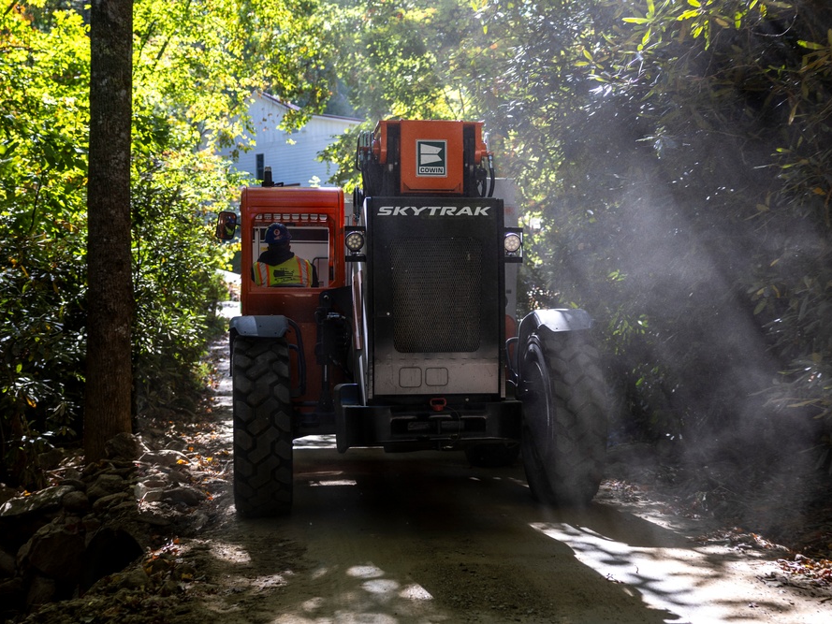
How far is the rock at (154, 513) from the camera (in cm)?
678.1
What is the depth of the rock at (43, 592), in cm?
621.1
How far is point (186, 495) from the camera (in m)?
7.469
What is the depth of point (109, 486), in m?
7.543
